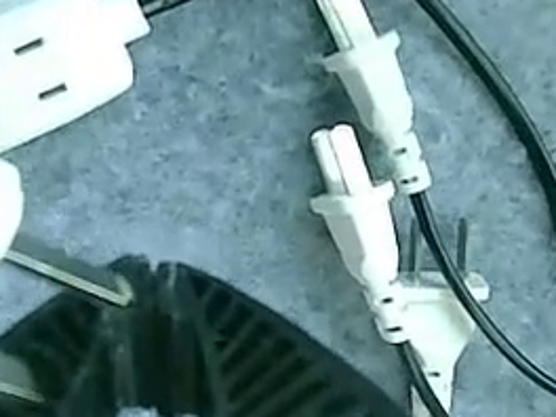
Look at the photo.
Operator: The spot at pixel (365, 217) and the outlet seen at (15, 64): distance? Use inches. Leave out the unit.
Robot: 3.5
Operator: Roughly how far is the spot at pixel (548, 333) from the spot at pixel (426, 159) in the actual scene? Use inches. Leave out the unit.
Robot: 2.2
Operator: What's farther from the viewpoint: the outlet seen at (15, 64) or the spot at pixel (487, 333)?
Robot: spot at pixel (487, 333)
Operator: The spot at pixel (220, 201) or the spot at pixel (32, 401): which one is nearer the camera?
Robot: spot at pixel (32, 401)
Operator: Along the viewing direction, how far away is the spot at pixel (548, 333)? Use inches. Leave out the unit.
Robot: 10.2
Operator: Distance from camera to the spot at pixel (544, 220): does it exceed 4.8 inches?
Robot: Yes.
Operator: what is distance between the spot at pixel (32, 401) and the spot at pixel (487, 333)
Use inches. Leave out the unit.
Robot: 6.8
